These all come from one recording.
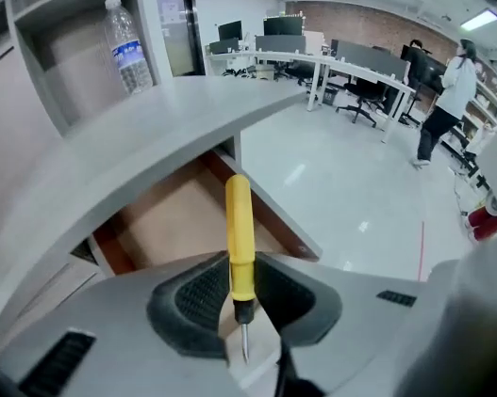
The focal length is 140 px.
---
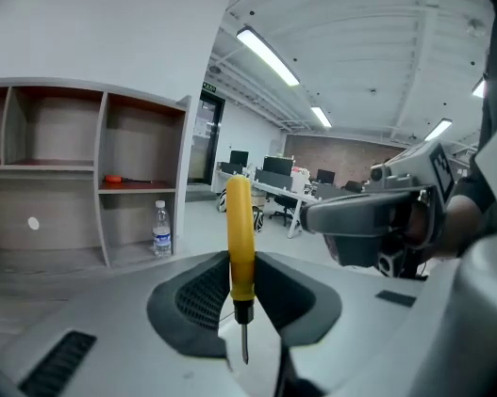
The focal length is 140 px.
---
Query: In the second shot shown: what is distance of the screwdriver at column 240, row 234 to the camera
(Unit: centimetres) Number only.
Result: 10.5
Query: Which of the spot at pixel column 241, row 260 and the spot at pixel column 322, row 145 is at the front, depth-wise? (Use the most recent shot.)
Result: spot at pixel column 241, row 260
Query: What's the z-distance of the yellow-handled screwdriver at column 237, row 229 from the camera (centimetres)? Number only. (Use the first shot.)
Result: 10.6
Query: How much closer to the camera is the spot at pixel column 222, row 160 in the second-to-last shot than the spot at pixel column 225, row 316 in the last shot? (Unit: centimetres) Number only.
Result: 15.4
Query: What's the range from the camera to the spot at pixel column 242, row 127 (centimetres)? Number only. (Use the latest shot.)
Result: 370.7
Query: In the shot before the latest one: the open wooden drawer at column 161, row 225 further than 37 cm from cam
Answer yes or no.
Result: no
